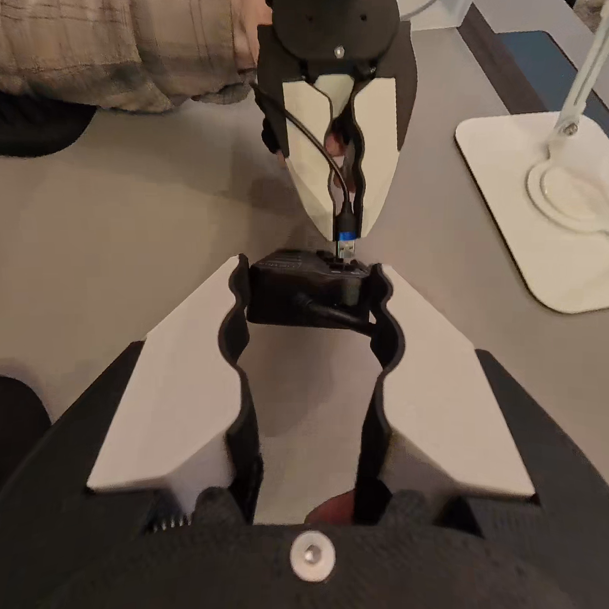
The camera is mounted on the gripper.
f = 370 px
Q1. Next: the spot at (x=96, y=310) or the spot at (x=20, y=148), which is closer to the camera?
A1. The spot at (x=96, y=310).

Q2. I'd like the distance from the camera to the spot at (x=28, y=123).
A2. Around 338 millimeters.

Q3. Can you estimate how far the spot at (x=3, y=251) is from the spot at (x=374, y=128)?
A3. Around 300 millimeters.

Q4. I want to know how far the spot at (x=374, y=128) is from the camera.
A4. Around 220 millimeters.

